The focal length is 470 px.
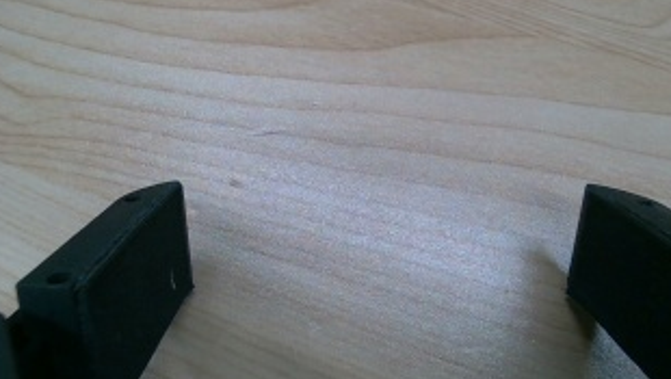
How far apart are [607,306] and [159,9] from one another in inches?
5.32

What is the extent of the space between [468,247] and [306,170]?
4.2 cm

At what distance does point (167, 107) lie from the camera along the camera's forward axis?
0.398 ft

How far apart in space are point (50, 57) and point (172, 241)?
8.2cm

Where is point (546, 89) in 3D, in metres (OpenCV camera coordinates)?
(0.056, -0.027, 0.124)

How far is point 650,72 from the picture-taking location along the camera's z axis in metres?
0.127

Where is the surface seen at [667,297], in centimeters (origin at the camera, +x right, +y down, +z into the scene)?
(4.8, 1.6, 6.8)

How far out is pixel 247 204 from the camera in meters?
0.109

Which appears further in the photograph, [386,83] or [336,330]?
[386,83]

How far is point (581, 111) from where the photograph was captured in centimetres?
12.1

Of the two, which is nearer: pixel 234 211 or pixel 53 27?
pixel 234 211

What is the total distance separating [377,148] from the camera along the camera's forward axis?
116mm

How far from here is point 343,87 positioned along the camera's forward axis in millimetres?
124

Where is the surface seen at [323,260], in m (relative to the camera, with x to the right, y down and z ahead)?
(-0.003, 0.016, 0.103)

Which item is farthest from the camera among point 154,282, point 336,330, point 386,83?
point 386,83

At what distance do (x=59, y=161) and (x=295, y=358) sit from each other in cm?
7.5

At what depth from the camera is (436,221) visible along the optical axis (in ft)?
0.352

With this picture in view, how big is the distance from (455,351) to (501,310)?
0.013 m

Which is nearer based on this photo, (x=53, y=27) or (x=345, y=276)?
(x=345, y=276)

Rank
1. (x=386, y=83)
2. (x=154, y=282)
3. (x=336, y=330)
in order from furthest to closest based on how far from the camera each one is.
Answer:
(x=386, y=83) > (x=336, y=330) > (x=154, y=282)

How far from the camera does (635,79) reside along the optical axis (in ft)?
0.413

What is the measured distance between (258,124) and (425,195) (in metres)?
0.045

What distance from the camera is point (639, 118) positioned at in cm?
12.0
